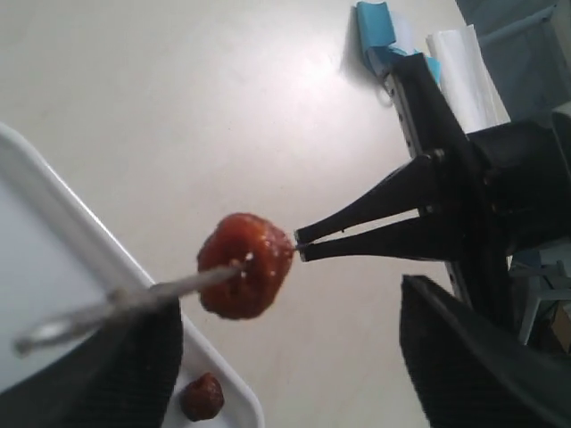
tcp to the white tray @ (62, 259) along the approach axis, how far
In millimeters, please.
104 mm
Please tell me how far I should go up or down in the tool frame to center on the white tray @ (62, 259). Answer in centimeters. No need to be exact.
4 cm down
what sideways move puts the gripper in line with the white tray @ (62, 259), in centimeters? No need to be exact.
12 cm left
